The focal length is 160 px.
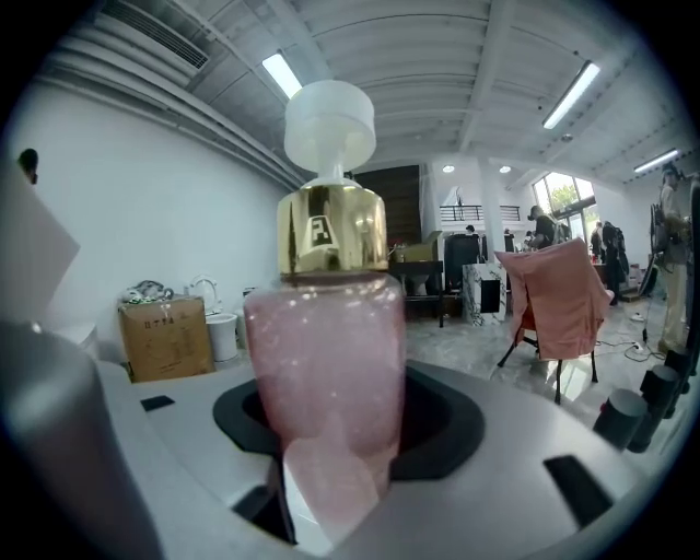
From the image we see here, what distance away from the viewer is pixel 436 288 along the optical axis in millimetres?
2642

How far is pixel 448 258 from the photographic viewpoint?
8.369ft

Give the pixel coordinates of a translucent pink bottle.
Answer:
[324,361]

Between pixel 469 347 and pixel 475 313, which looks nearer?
pixel 469 347

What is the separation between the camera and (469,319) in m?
1.95

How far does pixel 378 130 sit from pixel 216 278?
3.15m

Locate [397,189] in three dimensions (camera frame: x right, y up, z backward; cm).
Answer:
(101.1, 188.8, -326.9)

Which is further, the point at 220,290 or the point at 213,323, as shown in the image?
the point at 220,290

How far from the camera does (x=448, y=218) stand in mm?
7273

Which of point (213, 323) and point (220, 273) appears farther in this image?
point (220, 273)

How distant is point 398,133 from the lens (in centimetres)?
209.5

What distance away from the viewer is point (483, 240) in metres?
2.38

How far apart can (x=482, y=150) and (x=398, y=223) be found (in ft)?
7.71

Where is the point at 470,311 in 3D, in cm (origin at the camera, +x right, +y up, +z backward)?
(163.1, -47.1, -193.3)

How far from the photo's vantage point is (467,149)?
205.1 cm

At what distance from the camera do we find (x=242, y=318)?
1.48 meters

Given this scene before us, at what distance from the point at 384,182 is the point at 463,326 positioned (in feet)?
9.95

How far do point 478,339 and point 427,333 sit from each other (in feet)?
1.93
